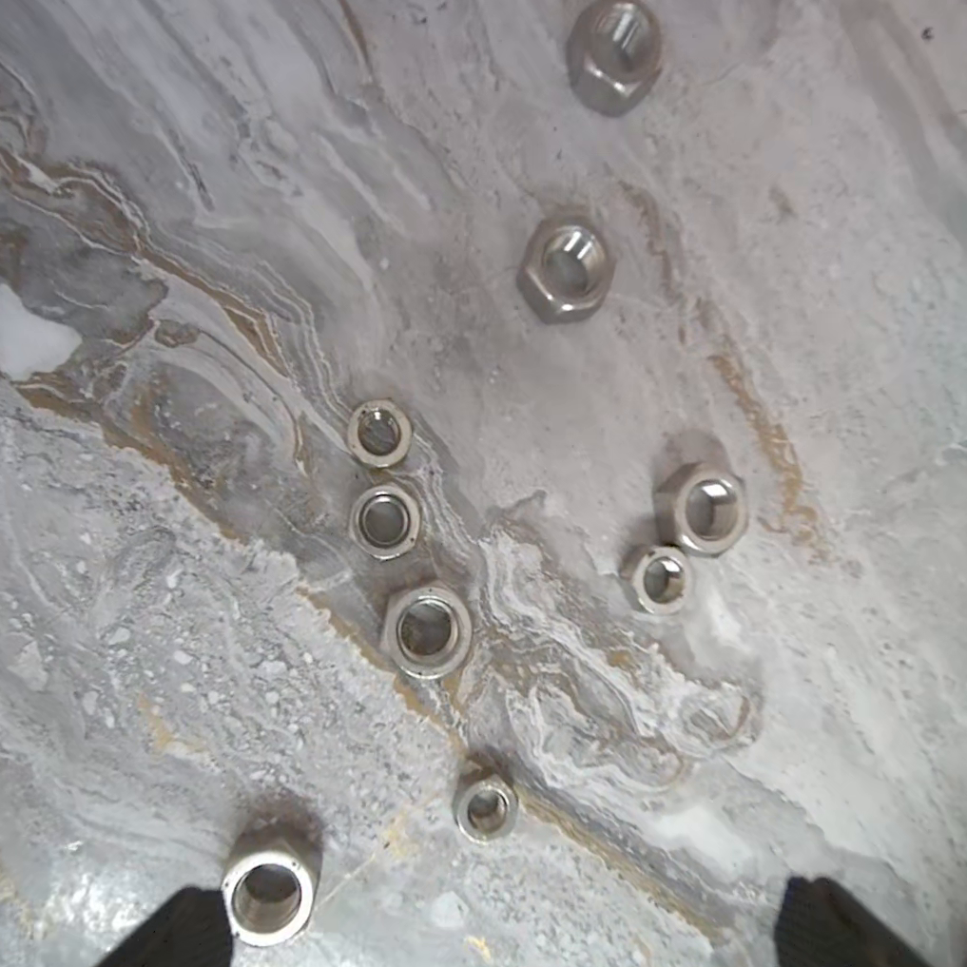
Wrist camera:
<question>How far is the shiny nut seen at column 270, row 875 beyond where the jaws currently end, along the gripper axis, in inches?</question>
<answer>2.0</answer>
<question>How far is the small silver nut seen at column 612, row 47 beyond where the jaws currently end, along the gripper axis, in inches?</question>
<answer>5.9</answer>
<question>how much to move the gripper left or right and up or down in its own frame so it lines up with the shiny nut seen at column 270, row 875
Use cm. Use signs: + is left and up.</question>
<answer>(+6.2, -6.1)</answer>
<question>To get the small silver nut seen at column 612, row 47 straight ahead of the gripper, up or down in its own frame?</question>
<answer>up</answer>
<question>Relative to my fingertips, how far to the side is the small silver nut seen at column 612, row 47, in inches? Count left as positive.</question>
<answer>-1.2</answer>
